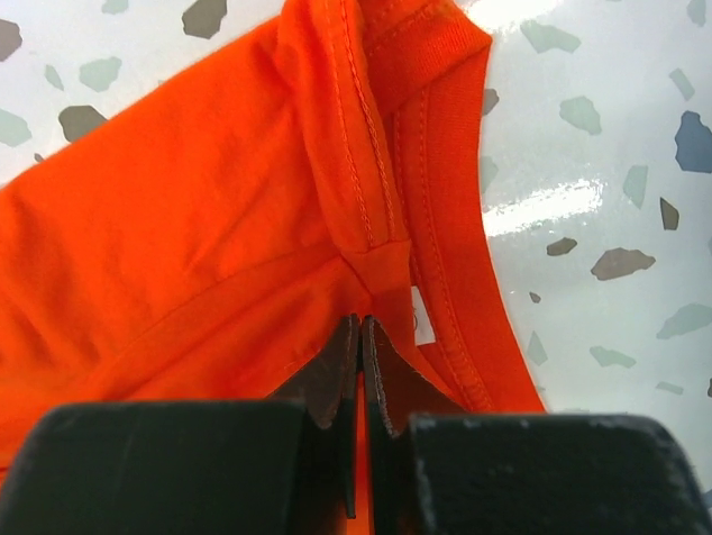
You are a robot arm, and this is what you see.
> whats closer to the camera the point at (448, 353) or the point at (394, 238)
The point at (394, 238)
> What's the distance to the point at (313, 51) from the camera position?
0.127 m
> If I'm looking through this camera, how far away is the point at (94, 364)?
0.188 m
> Which is at less depth: the point at (394, 83) or the point at (386, 317)?
The point at (394, 83)
> For this image, determine the depth of the point at (58, 205).
0.169 m
